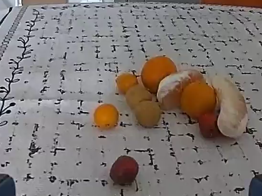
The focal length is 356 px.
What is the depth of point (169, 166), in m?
0.309
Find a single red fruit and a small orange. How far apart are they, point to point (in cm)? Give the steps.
Single red fruit: at (124, 169), depth ≈ 27.8 cm
Small orange: at (105, 116), depth ≈ 34.4 cm
Offset in the image plane ≈ 4.3 cm
Depth offset = 34.4 − 27.8 = 6.6 cm
Distance = √(offset in the image plane² + depth offset²) = √(4.3² + 6.6²) = 7.9 cm
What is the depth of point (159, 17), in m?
0.632
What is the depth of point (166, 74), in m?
0.397
